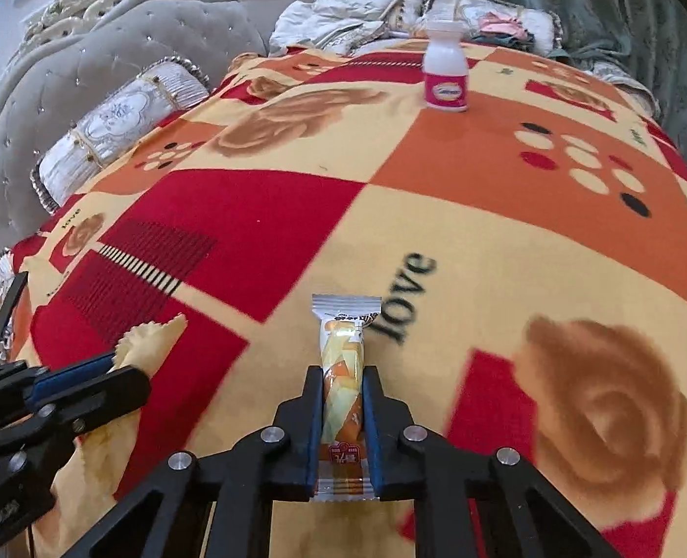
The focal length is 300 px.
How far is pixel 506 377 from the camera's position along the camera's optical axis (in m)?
0.110

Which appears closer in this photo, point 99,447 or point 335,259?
point 99,447

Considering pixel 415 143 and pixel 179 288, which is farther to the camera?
pixel 415 143

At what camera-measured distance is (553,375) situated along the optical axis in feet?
0.344

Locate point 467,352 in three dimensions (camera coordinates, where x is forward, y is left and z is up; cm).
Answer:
(12.1, -5.4, -3.1)

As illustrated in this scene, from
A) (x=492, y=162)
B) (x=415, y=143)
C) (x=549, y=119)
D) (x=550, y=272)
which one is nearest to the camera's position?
(x=550, y=272)

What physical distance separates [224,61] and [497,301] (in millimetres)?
1277

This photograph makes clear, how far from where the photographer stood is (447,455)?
65 millimetres

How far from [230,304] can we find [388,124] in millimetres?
215

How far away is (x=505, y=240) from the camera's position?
0.153 m

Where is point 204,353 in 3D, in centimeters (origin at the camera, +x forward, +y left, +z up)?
(14.1, 7.1, -3.7)

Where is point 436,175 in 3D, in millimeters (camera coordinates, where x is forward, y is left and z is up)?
(197, -65, 73)

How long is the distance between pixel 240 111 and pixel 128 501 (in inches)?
25.30

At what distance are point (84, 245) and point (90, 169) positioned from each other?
422 mm

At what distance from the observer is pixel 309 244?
175 millimetres

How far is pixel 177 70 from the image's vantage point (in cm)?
69.7

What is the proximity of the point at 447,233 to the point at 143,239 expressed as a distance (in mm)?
235

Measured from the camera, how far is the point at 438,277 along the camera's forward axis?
14.7cm

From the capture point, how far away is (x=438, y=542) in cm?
3.9

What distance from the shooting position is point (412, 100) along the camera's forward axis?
290 mm

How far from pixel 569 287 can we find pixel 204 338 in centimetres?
19.7

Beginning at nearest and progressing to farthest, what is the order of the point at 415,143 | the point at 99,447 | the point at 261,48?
the point at 99,447 → the point at 415,143 → the point at 261,48

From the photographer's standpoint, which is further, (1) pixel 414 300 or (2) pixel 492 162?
(2) pixel 492 162
